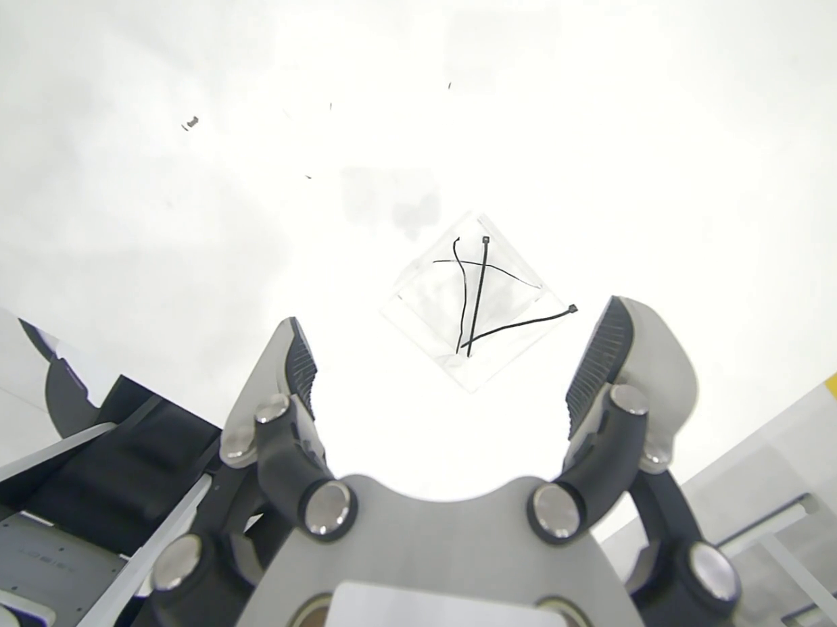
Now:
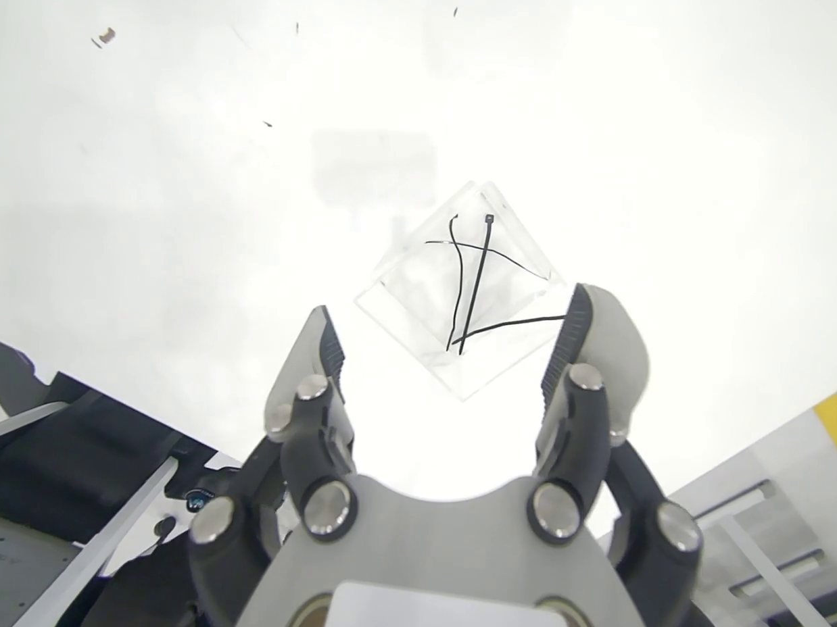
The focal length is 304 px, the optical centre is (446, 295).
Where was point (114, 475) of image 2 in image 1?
[156, 491]
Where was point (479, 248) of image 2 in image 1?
[478, 264]
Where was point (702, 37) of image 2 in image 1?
[647, 87]
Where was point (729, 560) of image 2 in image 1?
[776, 585]
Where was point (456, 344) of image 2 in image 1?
[464, 348]
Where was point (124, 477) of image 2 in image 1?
[164, 492]
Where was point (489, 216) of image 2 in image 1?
[486, 238]
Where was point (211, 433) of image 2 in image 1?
hidden
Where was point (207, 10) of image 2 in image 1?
[265, 98]
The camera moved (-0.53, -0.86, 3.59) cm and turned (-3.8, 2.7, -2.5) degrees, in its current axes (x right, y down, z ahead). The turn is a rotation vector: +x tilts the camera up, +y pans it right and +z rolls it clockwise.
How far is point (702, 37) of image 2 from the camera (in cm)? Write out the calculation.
Same point in image 1: (647, 87)
Lens distortion: small
With the camera's turn undone = (647, 87) rotated by (3.8, -2.7, 2.5) degrees = (645, 72)
Parallax in x = 645 − 702 = -57 px
Pixels from centre = 645 − 446 = 199 px
Depth = (focal length × move right − pixels from centre × move ahead) / parallax = (304 × (-0.53) − 199 × 3.59) / (-57) = (-161.12 − 714.41) / (-57) = -875.53 / (-57) = 15.4 cm
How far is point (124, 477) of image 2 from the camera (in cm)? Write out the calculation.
Same point in image 1: (164, 492)
Lens distortion: small
With the camera's turn undone = (164, 492) rotated by (3.8, -2.7, 2.5) degrees = (140, 460)
Parallax in y = 460 − 477 = -17 px
Pixels from centre = 460 − 295 = 165 px
Depth = (focal length × move down − pixels from centre × move ahead) / parallax = (304 × (-0.86) − 165 × 3.59) / (-17) = (-261.44 − 592.35) / (-17) = -853.79 / (-17) = 50.2 cm
